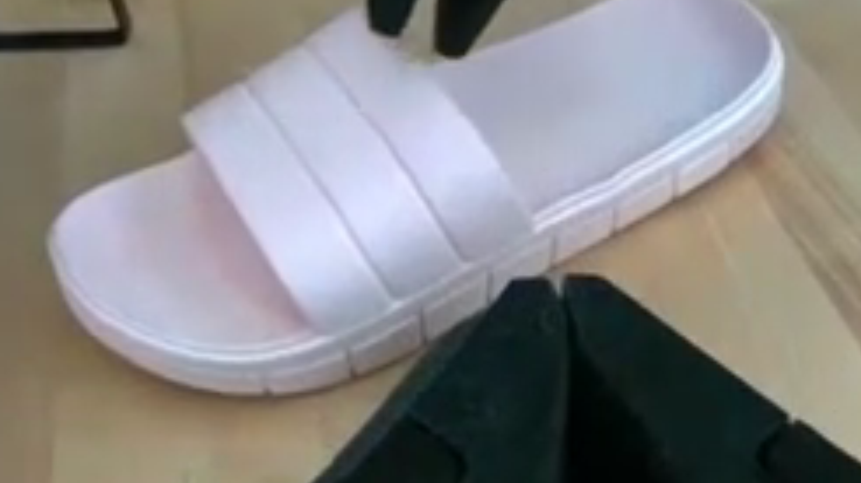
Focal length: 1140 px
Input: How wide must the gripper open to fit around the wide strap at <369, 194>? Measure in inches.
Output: 2.7
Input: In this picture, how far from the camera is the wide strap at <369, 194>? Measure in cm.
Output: 32.5
